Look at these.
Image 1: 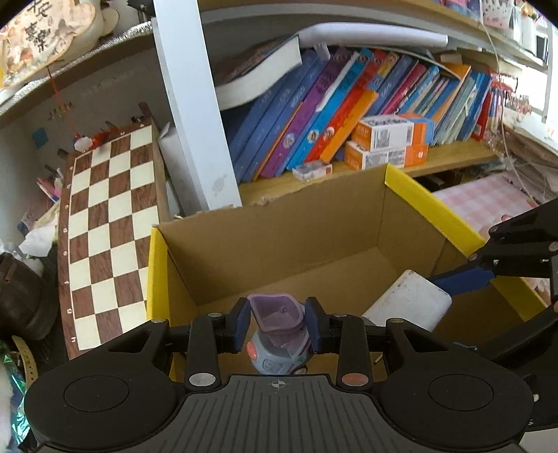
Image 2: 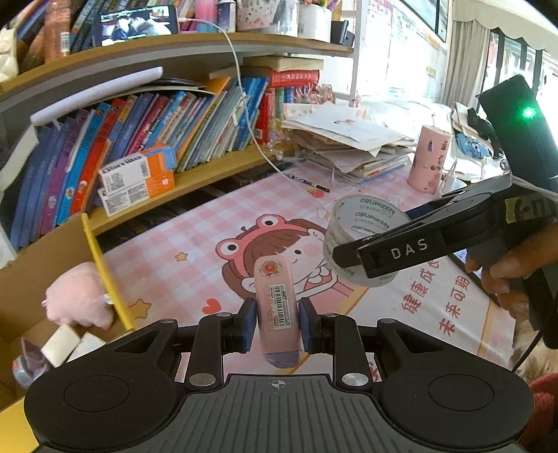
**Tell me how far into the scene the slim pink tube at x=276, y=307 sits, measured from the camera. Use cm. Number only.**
14.5

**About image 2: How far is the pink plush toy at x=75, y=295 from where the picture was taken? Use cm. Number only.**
22.9

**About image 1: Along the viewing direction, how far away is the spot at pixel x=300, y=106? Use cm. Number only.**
33.7

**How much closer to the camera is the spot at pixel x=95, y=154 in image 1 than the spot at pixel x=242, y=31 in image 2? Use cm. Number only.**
14.5

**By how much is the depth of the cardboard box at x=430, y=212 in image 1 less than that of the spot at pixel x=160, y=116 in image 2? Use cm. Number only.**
22.0

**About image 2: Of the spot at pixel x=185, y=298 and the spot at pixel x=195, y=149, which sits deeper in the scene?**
spot at pixel x=195, y=149

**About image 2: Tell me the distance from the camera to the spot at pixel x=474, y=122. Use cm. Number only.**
207.2

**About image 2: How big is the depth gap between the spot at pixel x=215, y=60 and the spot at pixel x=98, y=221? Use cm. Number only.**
19.8

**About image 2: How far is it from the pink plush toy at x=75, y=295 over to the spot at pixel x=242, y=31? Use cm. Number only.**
55.9

